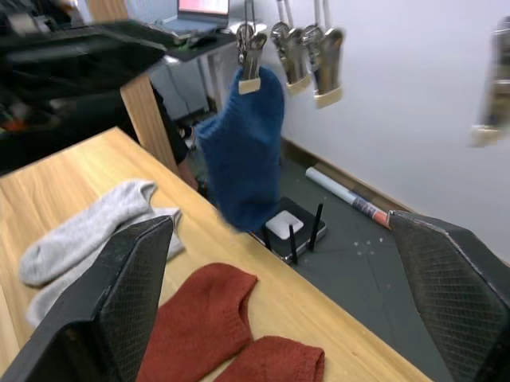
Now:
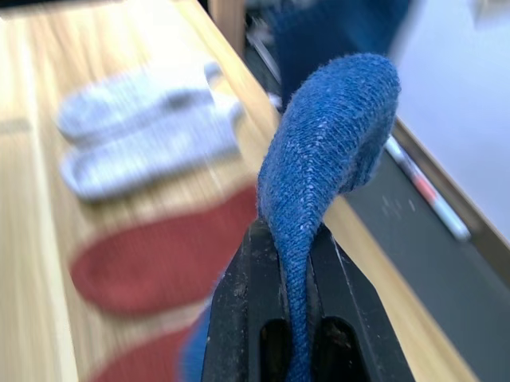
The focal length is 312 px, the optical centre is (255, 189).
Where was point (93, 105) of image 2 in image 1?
[51, 251]
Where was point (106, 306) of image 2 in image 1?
out of view
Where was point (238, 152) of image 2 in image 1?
[182, 247]
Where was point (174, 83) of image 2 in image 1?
[118, 210]
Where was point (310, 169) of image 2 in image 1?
moved
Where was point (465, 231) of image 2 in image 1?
hidden
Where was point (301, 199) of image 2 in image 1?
moved
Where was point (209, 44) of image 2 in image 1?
[143, 167]
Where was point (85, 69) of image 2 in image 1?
[39, 221]
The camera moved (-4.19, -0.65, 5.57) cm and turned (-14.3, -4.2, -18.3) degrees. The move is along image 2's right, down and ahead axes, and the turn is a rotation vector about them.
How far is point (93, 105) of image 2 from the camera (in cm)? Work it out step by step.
In image 1: (51, 251)
Lens distortion: small
Without the rotation = (51, 251) rotated by (14.3, 4.2, 18.3) degrees = (84, 112)
Shift in x = 84 - 93 = -9 px, too small to triangulate
Depth ~ 31.5 cm
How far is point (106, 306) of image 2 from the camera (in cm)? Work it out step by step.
In image 1: out of view, so can't triangulate
Depth ~ 22.3 cm
